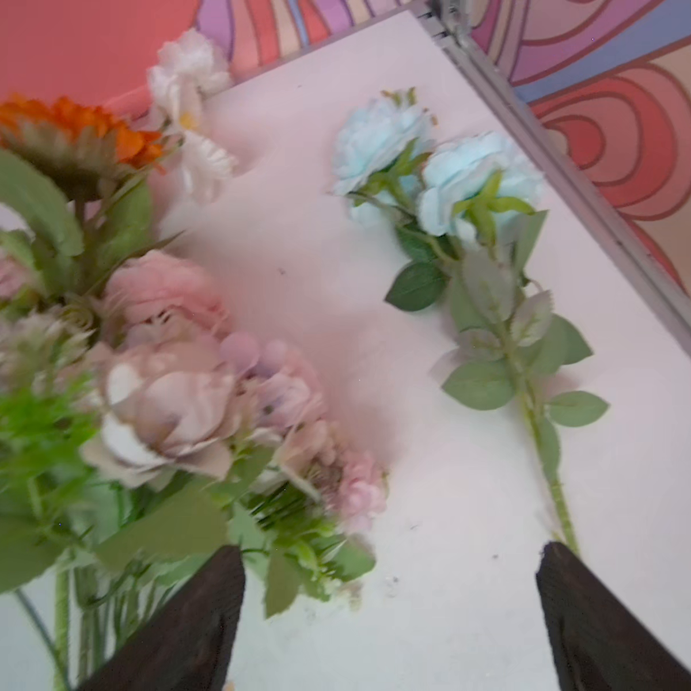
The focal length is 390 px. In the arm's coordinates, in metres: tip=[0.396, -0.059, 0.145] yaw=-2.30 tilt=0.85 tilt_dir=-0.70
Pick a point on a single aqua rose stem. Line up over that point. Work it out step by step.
Single aqua rose stem: at (459, 173)
Where the gripper would land: (405, 535)
Gap right in the picture ≈ 0.034 m
Gap up in the picture ≈ 0.190 m
Picture right, in the arm's axes = (cos(yaw), sin(yaw)) = (cos(-2.30), sin(-2.30)) = (-0.666, -0.746)
Picture up, in the arm's axes = (-sin(yaw), cos(yaw)) = (0.746, -0.666)
Move = gap right × picture right + gap up × picture up = 0.034 × (-0.666, -0.746) + 0.190 × (0.746, -0.666) = (0.119, -0.152) m
Target = tip + move = (0.396, -0.059) + (0.119, -0.152) = (0.515, -0.211) m
Length of the move = √(0.119² + (-0.152)²) = 0.193 m
Lined up before the move (within 0.02 m)? 0.193 ≥ 0.02, so no
